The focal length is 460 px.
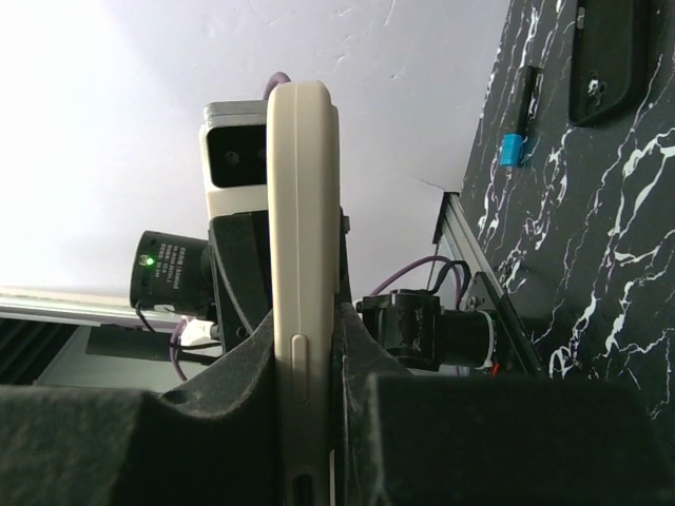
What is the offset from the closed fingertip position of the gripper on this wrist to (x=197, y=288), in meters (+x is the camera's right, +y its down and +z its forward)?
(-0.086, 0.004, 0.156)

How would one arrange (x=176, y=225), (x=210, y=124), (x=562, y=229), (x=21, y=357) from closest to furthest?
(x=210, y=124) → (x=562, y=229) → (x=176, y=225) → (x=21, y=357)

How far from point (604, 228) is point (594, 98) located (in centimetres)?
11.1

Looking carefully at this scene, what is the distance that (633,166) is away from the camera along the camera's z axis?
0.31 m

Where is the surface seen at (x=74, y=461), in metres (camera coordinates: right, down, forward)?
(-0.018, 0.014, 0.031)

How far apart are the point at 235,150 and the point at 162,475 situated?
8.71 inches

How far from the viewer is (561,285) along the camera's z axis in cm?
38.8

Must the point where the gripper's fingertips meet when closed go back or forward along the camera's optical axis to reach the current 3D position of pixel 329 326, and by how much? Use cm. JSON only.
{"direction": "back", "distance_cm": 5.1}

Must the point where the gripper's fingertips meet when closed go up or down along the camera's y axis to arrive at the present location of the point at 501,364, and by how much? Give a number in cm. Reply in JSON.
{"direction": "down", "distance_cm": 9.8}

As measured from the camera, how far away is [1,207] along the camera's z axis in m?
0.78

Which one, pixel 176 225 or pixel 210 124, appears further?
pixel 176 225

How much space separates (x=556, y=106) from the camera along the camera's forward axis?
0.43 metres

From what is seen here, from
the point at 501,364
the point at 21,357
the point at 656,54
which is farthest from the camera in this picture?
the point at 21,357

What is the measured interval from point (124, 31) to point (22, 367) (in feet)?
10.29

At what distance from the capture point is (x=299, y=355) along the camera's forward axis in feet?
0.32

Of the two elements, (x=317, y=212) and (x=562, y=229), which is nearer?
(x=317, y=212)

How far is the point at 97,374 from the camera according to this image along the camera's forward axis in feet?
10.44

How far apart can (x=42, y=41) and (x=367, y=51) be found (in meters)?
0.46

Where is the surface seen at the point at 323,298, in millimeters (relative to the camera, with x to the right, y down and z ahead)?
(-3, 10, 95)

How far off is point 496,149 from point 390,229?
0.26 m

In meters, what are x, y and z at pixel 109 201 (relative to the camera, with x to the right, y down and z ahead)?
(-0.387, -0.087, 0.772)

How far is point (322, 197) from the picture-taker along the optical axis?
92 mm

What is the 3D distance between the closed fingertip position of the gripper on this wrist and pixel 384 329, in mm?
335

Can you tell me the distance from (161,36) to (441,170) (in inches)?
17.99

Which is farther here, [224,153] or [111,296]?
[111,296]

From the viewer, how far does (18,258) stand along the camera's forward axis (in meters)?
0.83

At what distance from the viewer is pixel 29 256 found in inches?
32.72
